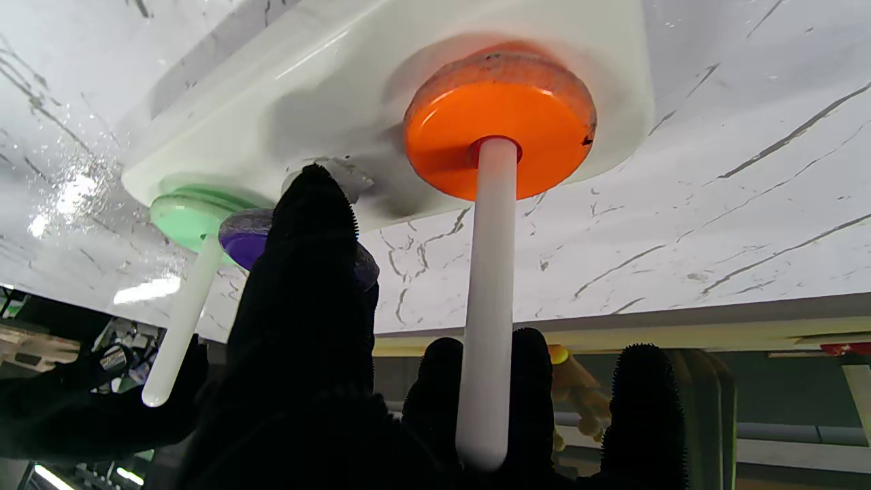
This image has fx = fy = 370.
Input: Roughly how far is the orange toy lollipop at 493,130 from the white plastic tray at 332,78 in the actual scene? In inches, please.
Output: The white plastic tray at 332,78 lies at a distance from the orange toy lollipop at 493,130 of about 1.8 inches.
